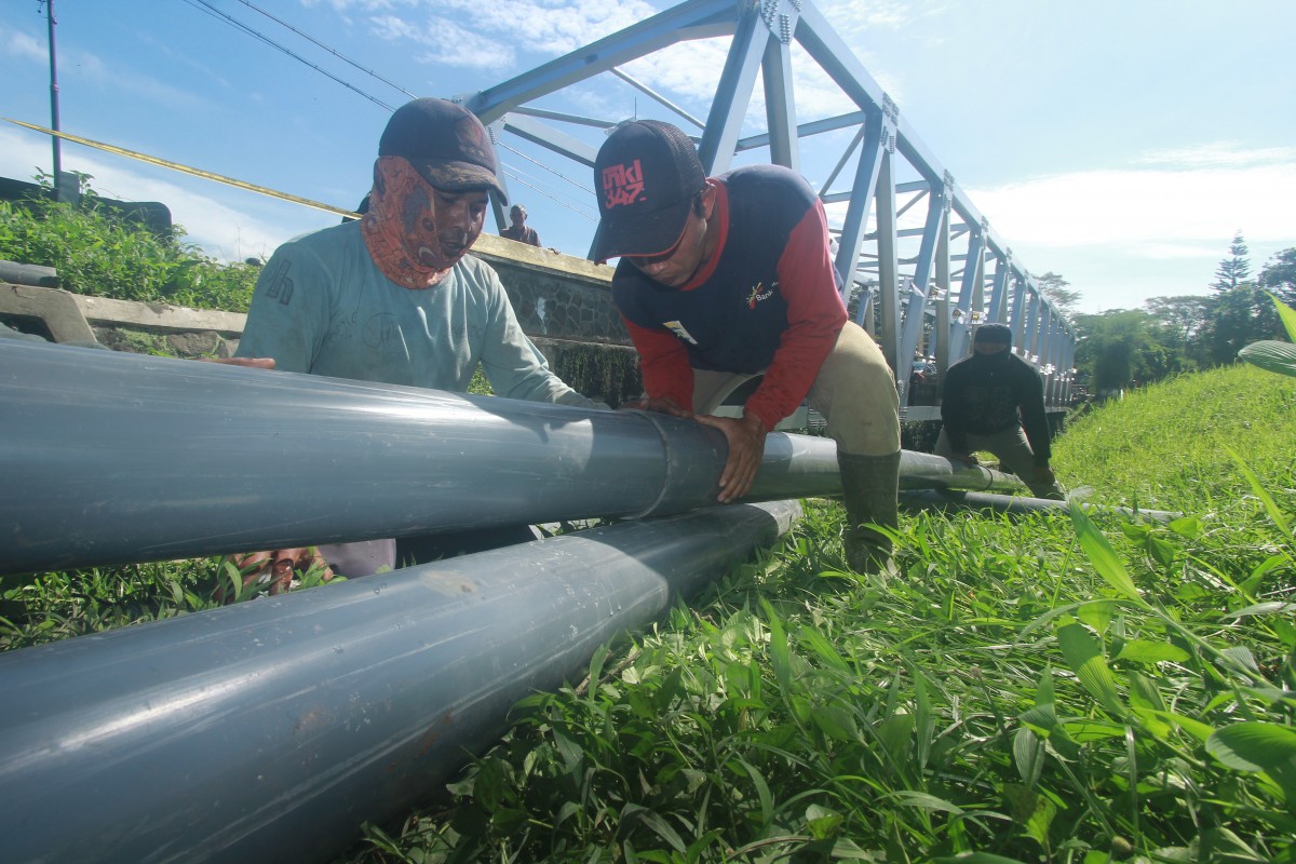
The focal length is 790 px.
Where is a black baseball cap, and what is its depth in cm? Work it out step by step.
Pixel: (644, 189)
Edges: (624, 254), (662, 123)
Apparent size = √((662 − 624)² + (254 − 123)²) = 136 px
True size ≈ 27.5 cm
Depth = focal length × true size / apparent size = 790 × 27.5 / 136 = 159.7 cm
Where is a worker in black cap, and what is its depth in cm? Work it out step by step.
Pixel: (402, 309)
Edges: (359, 572), (433, 98)
Apparent size = √((433 − 359)² + (572 − 98)²) = 480 px
True size ≈ 105.9 cm
Depth = focal length × true size / apparent size = 790 × 105.9 / 480 = 174.3 cm
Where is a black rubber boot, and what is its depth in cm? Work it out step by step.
Pixel: (868, 509)
Edges: (867, 574), (869, 456)
Apparent size = √((869 − 867)² + (574 − 456)²) = 118 px
True size ≈ 26.5 cm
Depth = focal length × true size / apparent size = 790 × 26.5 / 118 = 177.4 cm
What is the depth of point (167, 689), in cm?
76.6
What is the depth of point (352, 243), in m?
1.769
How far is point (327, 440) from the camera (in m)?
1.027
